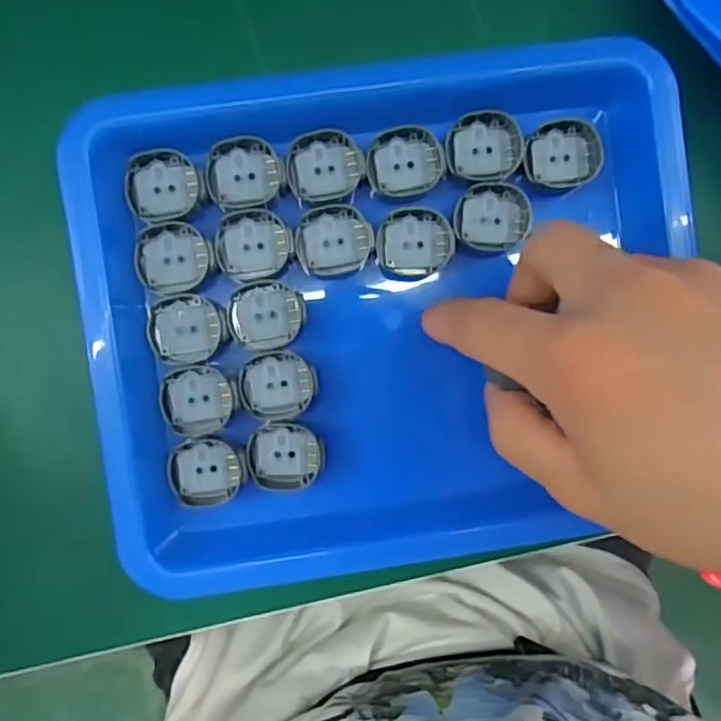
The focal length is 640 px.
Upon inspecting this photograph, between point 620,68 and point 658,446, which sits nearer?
point 658,446

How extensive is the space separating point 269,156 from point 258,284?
0.156ft

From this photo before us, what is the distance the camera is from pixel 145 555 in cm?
22.1

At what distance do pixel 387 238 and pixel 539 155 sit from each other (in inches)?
2.62

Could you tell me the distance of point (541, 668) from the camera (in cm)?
30.0

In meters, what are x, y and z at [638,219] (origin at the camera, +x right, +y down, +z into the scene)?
(0.106, -0.053, 0.242)

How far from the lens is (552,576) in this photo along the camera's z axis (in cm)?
36.5

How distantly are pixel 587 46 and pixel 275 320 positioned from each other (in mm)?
153

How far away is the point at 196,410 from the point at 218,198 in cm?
7.9

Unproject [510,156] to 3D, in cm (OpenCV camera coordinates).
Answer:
(5.7, -7.8, 24.3)

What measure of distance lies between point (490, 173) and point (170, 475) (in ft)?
0.543

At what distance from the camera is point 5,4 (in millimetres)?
231

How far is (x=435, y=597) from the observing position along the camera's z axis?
0.359 meters

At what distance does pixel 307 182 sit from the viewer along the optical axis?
237mm

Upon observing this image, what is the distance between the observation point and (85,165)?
21.7cm

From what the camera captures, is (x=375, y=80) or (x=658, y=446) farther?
(x=375, y=80)

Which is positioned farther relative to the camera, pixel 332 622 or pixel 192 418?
pixel 332 622

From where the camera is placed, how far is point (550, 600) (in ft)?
1.159

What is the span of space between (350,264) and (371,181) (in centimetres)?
3.2

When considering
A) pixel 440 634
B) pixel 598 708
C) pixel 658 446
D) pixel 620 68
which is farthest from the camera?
pixel 440 634

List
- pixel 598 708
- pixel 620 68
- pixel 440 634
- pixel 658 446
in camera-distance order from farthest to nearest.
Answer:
pixel 440 634, pixel 598 708, pixel 620 68, pixel 658 446

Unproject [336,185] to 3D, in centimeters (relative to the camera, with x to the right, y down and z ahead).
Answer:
(-0.9, -6.6, 23.9)

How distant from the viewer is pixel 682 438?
15.7cm
